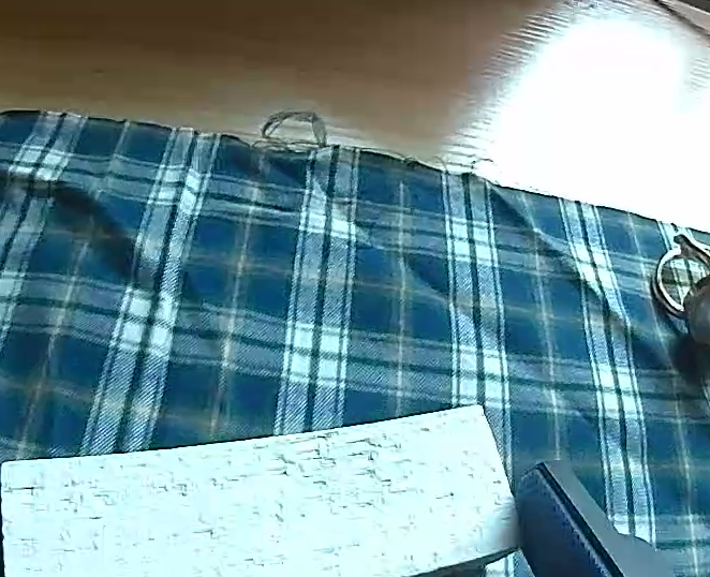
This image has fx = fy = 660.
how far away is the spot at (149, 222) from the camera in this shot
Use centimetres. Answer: 14.8 cm
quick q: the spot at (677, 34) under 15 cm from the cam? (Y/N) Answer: N
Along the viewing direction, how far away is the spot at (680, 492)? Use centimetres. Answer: 14.2 cm
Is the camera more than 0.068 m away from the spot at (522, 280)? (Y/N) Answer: Y
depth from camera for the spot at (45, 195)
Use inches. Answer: 5.8 in
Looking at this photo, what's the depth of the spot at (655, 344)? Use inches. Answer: 6.5 in
